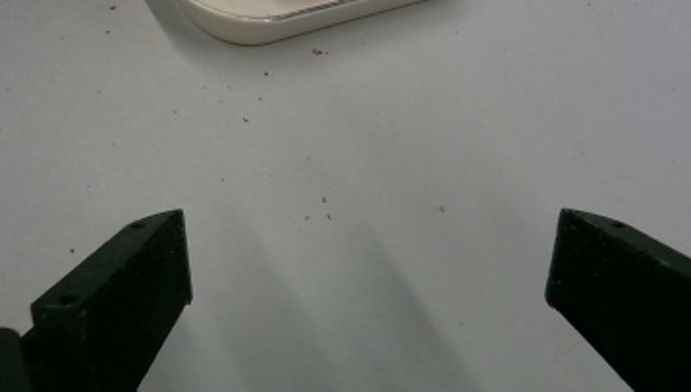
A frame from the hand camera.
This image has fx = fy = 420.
The offset in depth of the spot at (367, 72) relative to the spot at (143, 333) is 10 cm.
The segment joining the spot at (520, 116) and the spot at (307, 12) has a length of 10 cm.
The estimated distance from the spot at (471, 84) to the spot at (110, 159) is 15 cm.
From the lens, the spot at (307, 12) is about 15 cm away.
By my estimate, the spot at (520, 116) is 19 cm from the camera.
The spot at (110, 159) has a depth from the camera of 13 cm.
Of the spot at (471, 84) and the spot at (0, 155), the one nearer the lens is the spot at (0, 155).
